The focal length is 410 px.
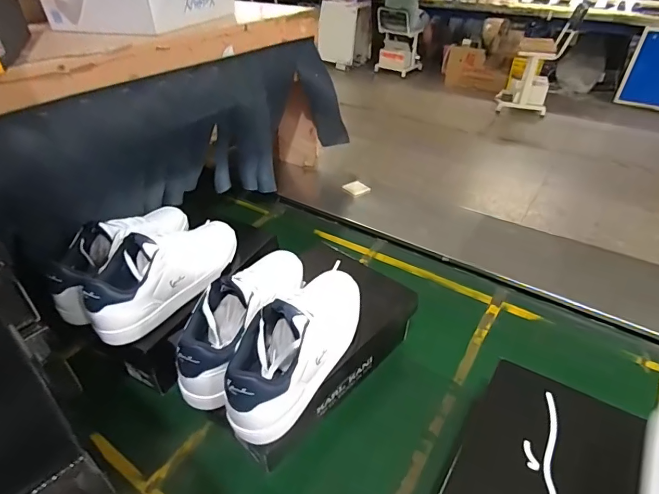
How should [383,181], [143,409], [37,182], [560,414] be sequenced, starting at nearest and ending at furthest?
[560,414] → [37,182] → [143,409] → [383,181]

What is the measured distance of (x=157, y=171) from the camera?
0.852m

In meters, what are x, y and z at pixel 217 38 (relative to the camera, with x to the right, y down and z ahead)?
(-0.220, -0.410, 0.811)

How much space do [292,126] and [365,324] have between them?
77.5cm

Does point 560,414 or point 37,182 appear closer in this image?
point 560,414

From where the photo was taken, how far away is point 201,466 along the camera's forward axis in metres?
0.608

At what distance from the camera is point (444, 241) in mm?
1083

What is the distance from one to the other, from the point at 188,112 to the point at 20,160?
0.305 metres

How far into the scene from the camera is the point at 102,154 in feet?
2.275

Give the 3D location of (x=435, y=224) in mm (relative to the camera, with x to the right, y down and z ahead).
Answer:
(284, -60, 1099)

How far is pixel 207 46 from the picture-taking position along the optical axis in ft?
2.628

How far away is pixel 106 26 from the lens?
77.6cm

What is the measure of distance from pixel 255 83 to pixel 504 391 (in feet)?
2.498

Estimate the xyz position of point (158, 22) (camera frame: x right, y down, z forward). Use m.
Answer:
(-0.306, -0.402, 0.738)

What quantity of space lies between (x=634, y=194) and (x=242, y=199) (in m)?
2.226

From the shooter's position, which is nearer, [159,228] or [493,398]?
[493,398]

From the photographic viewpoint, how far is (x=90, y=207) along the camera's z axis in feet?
2.480

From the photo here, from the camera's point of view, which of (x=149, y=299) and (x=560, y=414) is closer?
(x=560, y=414)

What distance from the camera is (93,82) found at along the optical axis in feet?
2.148

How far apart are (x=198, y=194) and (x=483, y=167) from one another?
2216mm

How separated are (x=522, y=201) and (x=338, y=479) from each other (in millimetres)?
2145

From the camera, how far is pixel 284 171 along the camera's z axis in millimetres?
1315

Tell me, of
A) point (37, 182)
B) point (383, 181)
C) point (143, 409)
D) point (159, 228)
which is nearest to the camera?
point (37, 182)
